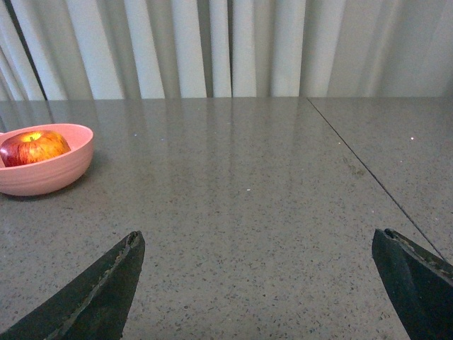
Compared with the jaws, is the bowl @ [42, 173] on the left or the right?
left
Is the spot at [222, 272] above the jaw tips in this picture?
no
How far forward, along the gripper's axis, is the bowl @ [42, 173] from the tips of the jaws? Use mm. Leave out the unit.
183
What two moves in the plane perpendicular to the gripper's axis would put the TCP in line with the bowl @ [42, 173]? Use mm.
left: 206; down: 81
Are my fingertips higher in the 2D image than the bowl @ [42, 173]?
no
